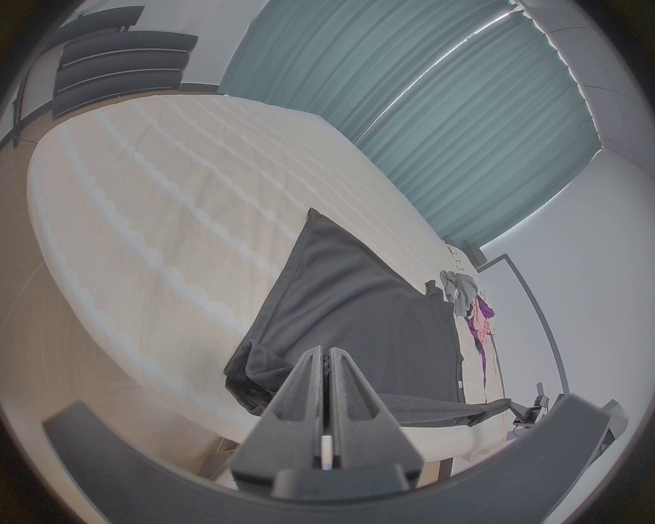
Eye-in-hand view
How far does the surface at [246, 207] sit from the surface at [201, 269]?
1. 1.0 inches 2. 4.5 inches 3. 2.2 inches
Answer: 2
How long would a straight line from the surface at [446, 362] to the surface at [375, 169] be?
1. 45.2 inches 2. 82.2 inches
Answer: 1
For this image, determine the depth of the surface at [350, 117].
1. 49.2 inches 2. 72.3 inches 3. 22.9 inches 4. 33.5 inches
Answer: 1
